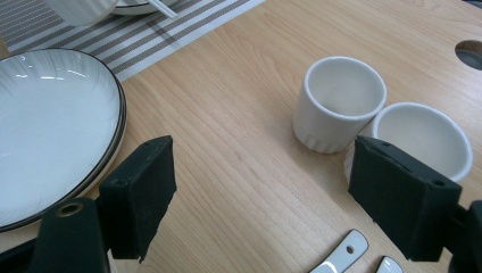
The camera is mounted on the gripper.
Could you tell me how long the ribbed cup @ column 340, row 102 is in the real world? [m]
0.083 m

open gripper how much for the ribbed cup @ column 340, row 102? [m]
0.058 m

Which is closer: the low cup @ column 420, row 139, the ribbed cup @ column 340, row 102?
The low cup

